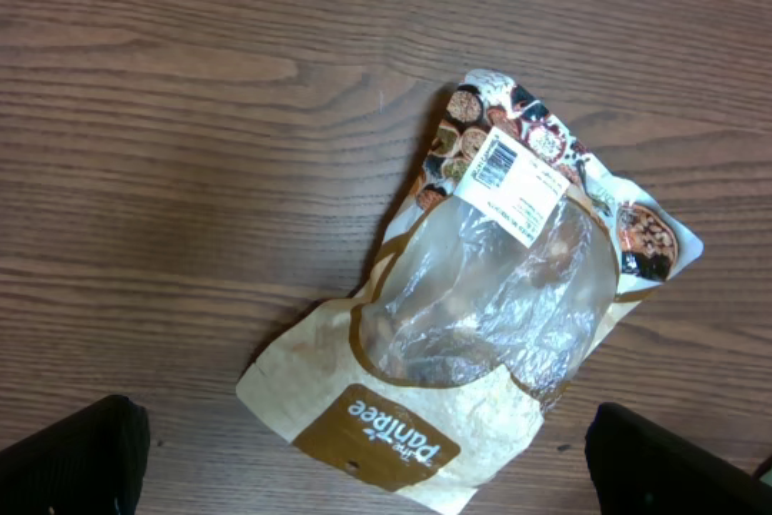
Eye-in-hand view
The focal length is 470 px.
Measured across, the white label at pixel (512, 186) comes to 0.044 metres.
The distance from the camera to the white label at pixel (512, 186) is 0.216 metres.
distance from the bag at pixel (408, 385) to the white label at pixel (512, 186) is roughly 0.106 metres
